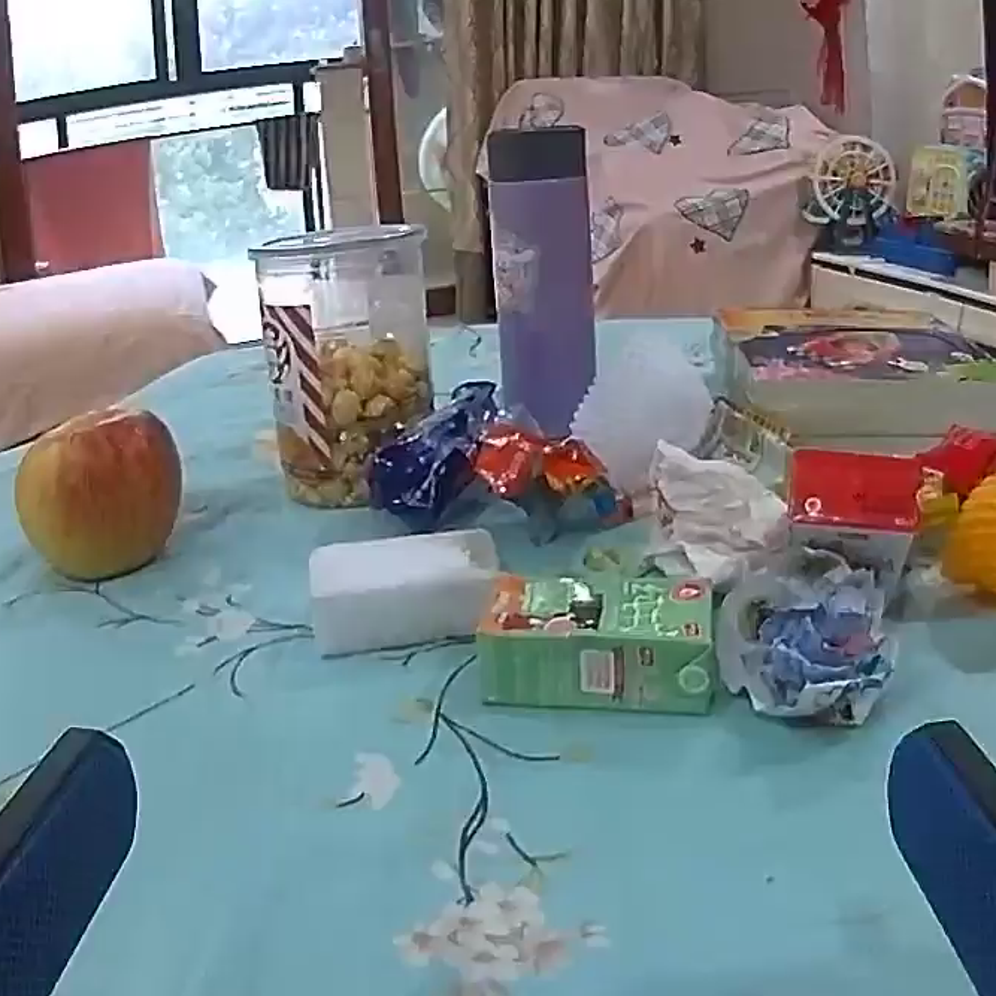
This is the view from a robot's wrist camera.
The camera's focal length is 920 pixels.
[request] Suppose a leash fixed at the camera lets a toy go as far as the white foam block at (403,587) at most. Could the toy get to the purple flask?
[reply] no
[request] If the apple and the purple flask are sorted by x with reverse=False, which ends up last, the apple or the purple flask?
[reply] the purple flask
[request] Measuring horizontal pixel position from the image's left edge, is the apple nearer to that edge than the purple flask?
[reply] yes
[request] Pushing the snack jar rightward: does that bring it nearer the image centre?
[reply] yes
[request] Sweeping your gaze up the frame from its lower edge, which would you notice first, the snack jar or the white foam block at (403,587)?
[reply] the white foam block
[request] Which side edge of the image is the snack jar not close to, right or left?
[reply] right
